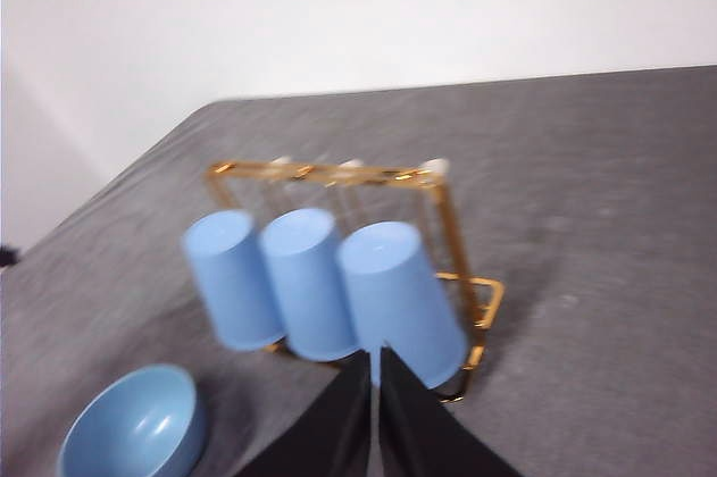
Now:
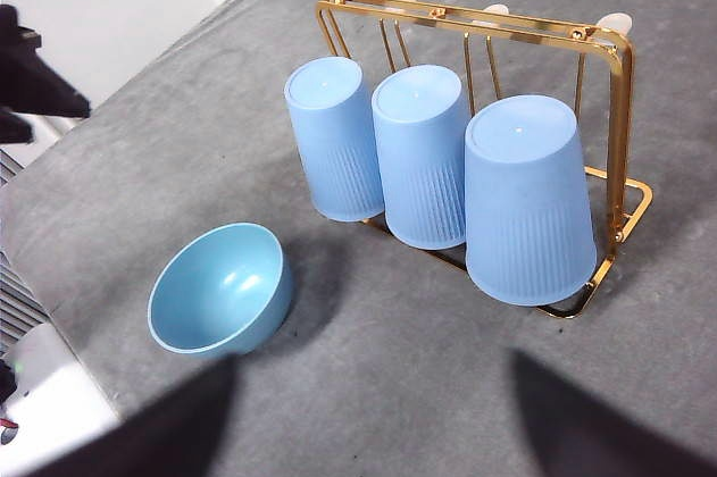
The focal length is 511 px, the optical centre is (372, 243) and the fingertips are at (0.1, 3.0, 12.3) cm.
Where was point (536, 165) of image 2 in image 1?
[395, 272]
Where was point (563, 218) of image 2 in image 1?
[426, 311]
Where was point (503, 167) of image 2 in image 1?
[372, 277]
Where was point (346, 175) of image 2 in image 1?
[248, 306]
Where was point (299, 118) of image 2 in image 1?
[199, 264]
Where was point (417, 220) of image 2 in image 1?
[316, 337]
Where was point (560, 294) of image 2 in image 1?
[441, 377]
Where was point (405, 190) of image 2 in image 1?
[301, 311]
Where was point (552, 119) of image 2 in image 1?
[402, 237]
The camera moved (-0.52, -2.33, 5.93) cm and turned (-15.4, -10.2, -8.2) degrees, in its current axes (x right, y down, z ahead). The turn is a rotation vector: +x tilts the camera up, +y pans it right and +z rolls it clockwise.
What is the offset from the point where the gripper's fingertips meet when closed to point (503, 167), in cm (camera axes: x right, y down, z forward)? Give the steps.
Same point in image 1: (372, 277)
Lens distortion: small
With the camera's turn undone = (372, 277) rotated by (15.4, 10.2, 8.2) degrees = (470, 144)
Parallax in x = 470 − 503 = -33 px
Pixels from centre = 470 − 372 = 98 px
Depth = (focal length × move right − pixels from centre × move ahead) ÷ parallax = (511 × (-0.52) − 98 × 5.93) ÷ (-33) = (-265.72 − 581.14) ÷ (-33) = -846.86 ÷ (-33) = 25.7 cm
Right of the camera = (x − centre x) × depth ÷ focal length = (503 − 372) × 25.7 ÷ 511 = 6.6 cm
Down from the camera = (y − centre y) × depth ÷ focal length = (167 − 243) × 25.7 ÷ 511 = -3.8 cm
From the fingertips = (right, down, depth) − fingertips = (6.6, -3.8, 25.7) − (0.1, 3.0, 12.3) = (6.5, -6.8, 13.4) cm
Would the fingertips close on that exact spot? no
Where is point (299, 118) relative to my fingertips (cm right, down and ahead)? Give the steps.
Same point in image 1: (199, 264)
Lens distortion: small, but the shift is too small to rely on once the turn is undone
Estimated depth ≈ 35.4 cm
Right of the camera = (x − centre x) × depth ÷ focal length = (299 − 372) × 35.4 ÷ 511 = -5.1 cm
Down from the camera = (y − centre y) × depth ÷ focal length = (118 − 243) × 35.4 ÷ 511 = -8.7 cm
From the fingertips = (right, down, depth) − fingertips = (-5.1, -8.7, 35.4) − (0.1, 3.0, 12.3) = (-5.2, -11.7, 23.1) cm
Would the fingertips close on that exact spot? no
